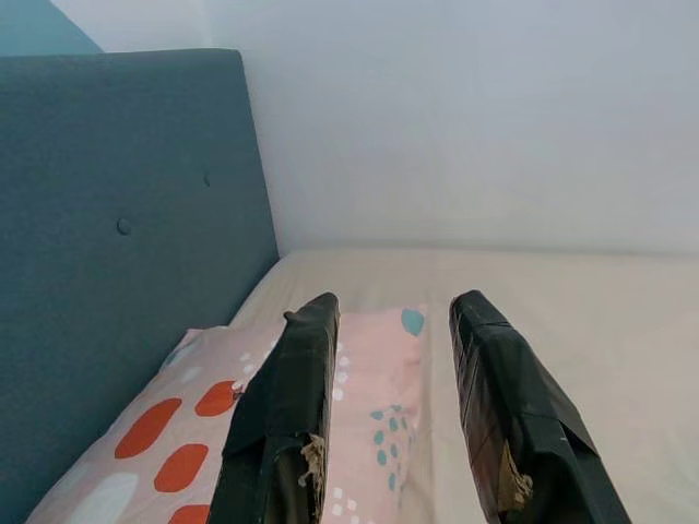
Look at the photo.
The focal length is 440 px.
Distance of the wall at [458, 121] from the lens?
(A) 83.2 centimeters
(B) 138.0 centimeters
(A)
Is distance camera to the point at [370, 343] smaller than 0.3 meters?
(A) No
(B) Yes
(A)
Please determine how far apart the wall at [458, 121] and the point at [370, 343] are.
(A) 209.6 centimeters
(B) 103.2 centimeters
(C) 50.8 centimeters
(C)
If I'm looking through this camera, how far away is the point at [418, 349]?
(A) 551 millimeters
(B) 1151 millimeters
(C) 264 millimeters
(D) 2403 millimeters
(A)
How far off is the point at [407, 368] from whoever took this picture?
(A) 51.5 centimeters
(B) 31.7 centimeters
(A)
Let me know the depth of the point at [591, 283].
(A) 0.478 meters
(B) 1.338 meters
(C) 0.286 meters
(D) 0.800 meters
(D)
